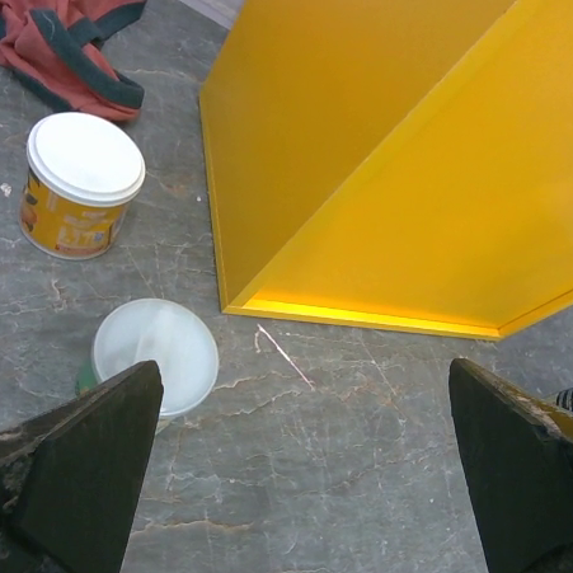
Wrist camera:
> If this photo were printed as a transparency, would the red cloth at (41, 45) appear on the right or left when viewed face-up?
left
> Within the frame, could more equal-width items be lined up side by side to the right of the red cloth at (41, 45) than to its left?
yes
